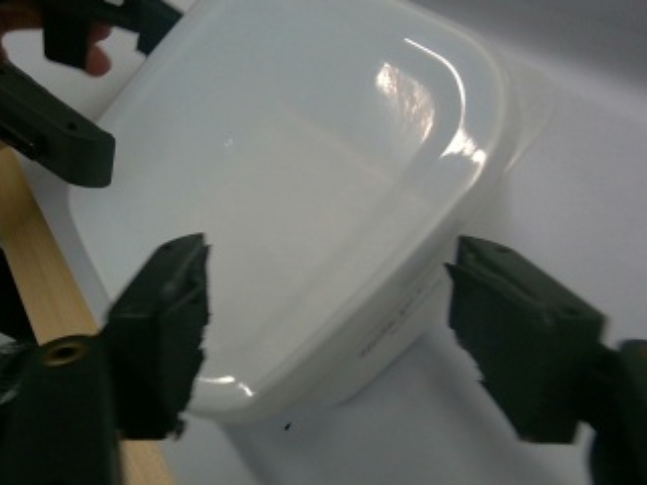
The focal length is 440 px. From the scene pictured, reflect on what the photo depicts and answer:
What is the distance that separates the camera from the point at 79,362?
56 millimetres

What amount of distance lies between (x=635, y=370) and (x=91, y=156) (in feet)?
0.44

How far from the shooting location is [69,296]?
9.20 inches

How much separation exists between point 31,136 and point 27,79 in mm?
18

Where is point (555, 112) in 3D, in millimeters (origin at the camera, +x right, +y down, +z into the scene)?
(85, -48, 168)

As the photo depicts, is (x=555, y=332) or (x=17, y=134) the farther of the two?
(x=17, y=134)

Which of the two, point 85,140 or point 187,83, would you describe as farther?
point 187,83

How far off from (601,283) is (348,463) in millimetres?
97

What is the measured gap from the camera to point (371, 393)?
0.15 m

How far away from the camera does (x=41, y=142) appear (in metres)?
0.12

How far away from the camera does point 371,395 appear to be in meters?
0.15

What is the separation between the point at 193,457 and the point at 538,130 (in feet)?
0.58

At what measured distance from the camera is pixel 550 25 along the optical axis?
18.3 cm

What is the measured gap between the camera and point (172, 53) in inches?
6.94

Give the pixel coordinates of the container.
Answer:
(300, 203)

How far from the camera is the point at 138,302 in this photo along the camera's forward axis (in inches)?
2.47

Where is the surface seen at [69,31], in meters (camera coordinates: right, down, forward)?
(-0.106, -0.089, 0.175)

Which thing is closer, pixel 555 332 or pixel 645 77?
pixel 555 332
